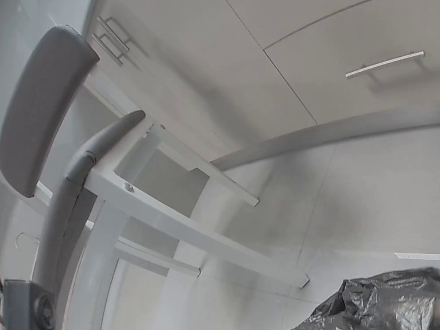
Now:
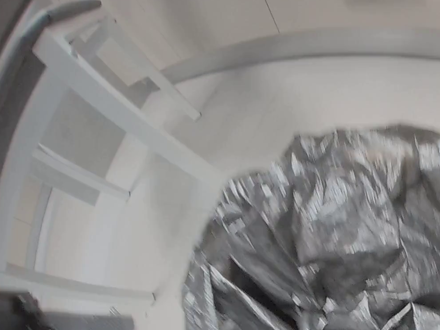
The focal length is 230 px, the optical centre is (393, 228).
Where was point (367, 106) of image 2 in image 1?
[410, 185]
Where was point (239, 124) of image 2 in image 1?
[295, 210]
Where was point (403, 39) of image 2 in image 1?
[433, 110]
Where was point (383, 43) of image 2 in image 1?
[415, 117]
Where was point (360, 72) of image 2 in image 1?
[398, 149]
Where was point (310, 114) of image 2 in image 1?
[358, 199]
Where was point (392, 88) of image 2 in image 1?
[431, 162]
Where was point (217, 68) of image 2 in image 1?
[268, 154]
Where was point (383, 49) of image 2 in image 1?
[417, 122]
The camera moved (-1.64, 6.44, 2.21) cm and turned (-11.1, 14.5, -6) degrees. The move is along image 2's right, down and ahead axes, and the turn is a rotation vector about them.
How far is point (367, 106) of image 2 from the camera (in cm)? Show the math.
In image 1: (410, 185)
Lens distortion: too large to triangulate
Estimated depth ≈ 44.9 cm
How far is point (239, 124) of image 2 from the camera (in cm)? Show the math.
In image 1: (295, 210)
Lens distortion: too large to triangulate
Estimated depth ≈ 46.7 cm
